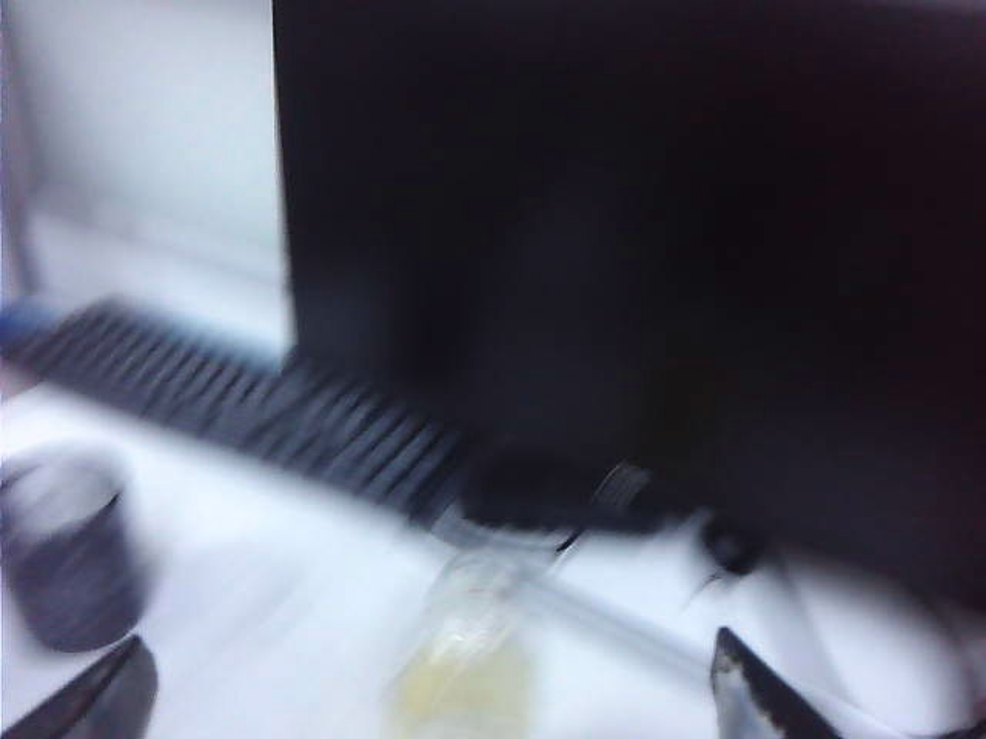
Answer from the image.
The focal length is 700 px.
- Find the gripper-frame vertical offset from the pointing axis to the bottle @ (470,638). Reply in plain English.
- It's 29.4 cm down in the gripper's frame.
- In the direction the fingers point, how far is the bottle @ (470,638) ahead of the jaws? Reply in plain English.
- 22.5 cm forward.
